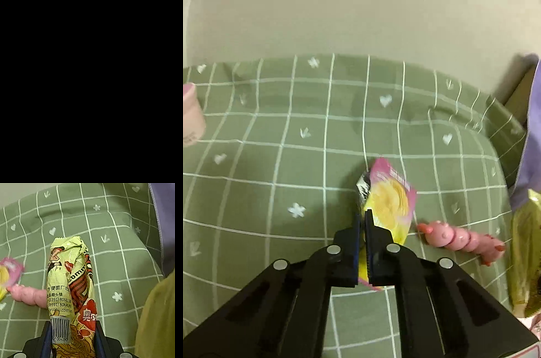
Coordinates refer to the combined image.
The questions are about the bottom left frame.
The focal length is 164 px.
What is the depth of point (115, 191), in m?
0.27
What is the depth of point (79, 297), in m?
0.11
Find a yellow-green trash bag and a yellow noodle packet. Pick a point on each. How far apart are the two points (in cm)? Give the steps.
Yellow-green trash bag: pixel (172, 319), depth ~ 12.3 cm
Yellow noodle packet: pixel (72, 297), depth ~ 11.5 cm
Difference across the image ~ 9.1 cm
Depth difference = 12.3 - 11.5 = 0.8 cm
Distance = sqrt(difference across the image**2 + depth difference**2) = sqrt(9.1**2 + 0.8**2) = 9.1 cm
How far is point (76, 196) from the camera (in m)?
0.29
